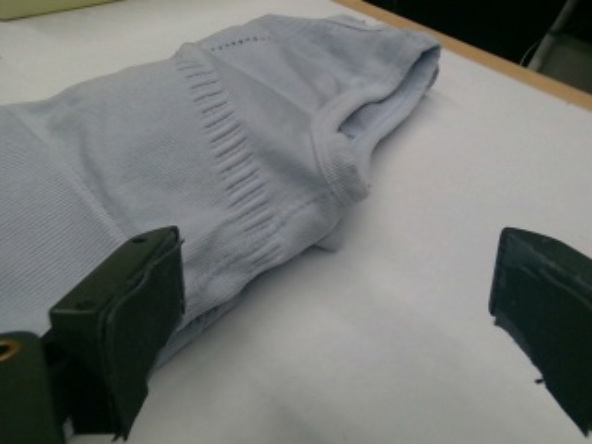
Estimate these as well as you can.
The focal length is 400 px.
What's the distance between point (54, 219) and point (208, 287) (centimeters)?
Roughly 5.7 cm.
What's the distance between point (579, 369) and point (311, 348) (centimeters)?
Roughly 10.1 cm.
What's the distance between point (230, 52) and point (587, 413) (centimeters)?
Roughly 22.3 cm.
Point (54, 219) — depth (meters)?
0.138 m, roughly.
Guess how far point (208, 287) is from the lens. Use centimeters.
Estimated at 13.8 cm.
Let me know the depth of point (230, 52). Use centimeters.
That's 22.8 cm.
